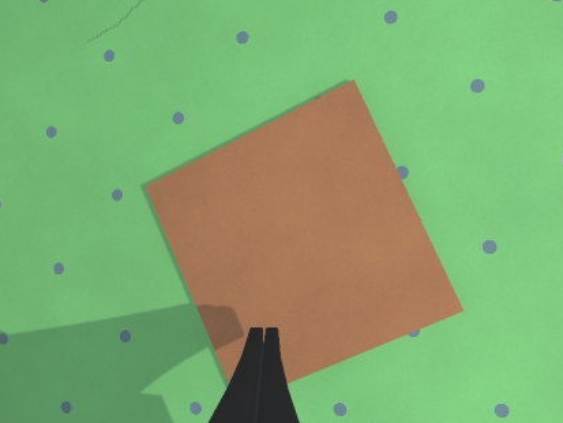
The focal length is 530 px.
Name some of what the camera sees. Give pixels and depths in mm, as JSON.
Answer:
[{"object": "tile", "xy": [304, 239], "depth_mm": 170}]

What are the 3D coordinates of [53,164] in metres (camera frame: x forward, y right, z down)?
(0.196, -0.083, -0.017)

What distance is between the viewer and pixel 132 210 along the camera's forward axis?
188mm

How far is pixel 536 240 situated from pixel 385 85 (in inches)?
2.63

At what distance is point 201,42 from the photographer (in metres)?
0.181

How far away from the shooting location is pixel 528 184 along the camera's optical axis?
15.5 cm

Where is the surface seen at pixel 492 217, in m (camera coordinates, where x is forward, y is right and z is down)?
(0.158, 0.065, 0.002)

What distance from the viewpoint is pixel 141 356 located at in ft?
0.616

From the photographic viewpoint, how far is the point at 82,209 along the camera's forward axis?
193mm

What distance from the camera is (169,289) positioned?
7.28 inches

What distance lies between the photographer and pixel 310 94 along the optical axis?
0.172 m

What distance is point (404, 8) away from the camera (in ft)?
0.538
